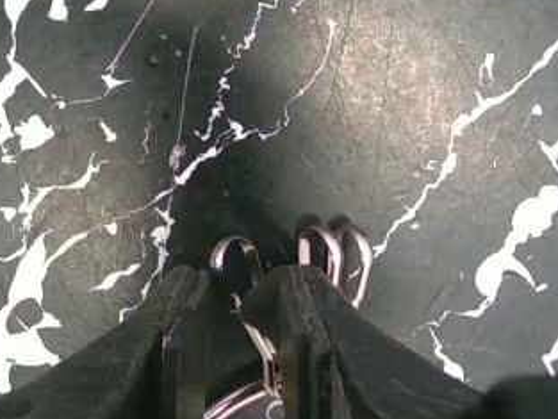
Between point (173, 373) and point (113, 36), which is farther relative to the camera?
point (113, 36)

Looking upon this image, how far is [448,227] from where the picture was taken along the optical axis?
15.6cm

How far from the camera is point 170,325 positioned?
0.105 meters

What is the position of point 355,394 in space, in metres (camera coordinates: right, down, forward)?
(0.008, 0.020, 0.078)

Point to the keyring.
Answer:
(262, 348)

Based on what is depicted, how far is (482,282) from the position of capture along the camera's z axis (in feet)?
0.525

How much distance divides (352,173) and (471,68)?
3.3cm

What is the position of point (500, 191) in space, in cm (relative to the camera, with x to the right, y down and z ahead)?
(4.8, -0.4, 15.5)

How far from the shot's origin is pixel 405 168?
0.499 ft

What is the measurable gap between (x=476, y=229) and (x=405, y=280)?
0.019 meters

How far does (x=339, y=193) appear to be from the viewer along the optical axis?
0.153 m

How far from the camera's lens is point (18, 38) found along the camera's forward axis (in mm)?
140

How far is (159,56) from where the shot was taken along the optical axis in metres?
0.143

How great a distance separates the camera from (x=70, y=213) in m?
0.150

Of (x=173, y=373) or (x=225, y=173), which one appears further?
(x=225, y=173)

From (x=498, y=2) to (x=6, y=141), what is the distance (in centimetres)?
10.6

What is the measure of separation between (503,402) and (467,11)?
120 mm
